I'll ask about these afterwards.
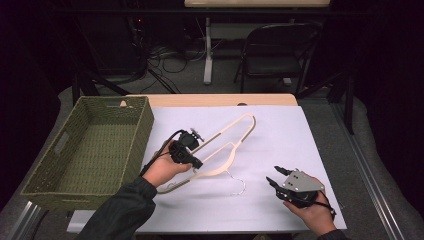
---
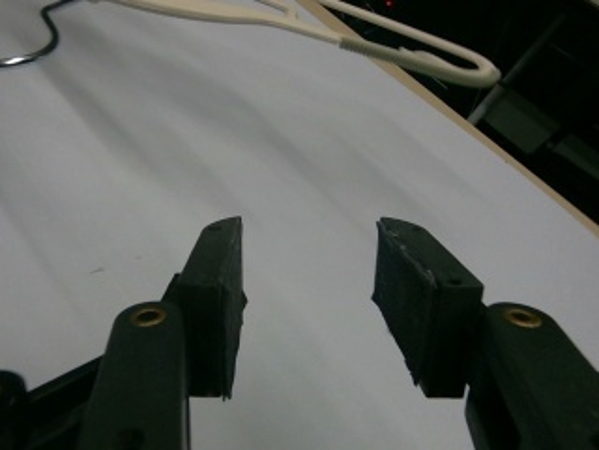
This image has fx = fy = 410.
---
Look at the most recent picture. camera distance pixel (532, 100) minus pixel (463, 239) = 119 cm
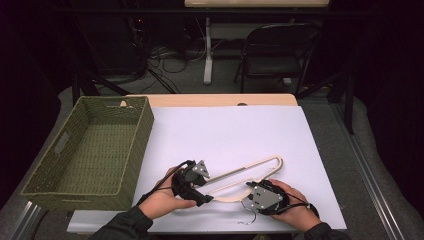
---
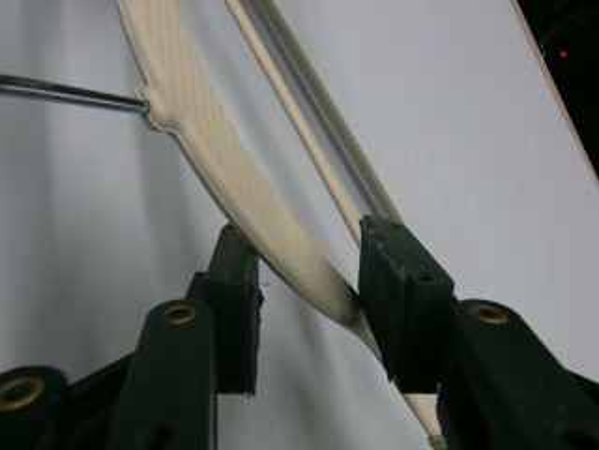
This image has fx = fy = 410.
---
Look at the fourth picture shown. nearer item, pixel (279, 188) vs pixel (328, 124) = pixel (279, 188)
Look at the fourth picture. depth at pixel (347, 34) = 23 cm
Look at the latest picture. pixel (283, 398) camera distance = 13 cm
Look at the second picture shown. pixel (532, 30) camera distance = 134 cm
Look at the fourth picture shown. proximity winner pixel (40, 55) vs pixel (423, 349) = pixel (423, 349)
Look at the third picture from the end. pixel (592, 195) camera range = 107 cm
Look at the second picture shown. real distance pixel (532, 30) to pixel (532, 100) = 25 cm
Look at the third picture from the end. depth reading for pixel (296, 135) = 30 cm
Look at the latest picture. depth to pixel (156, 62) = 7 cm
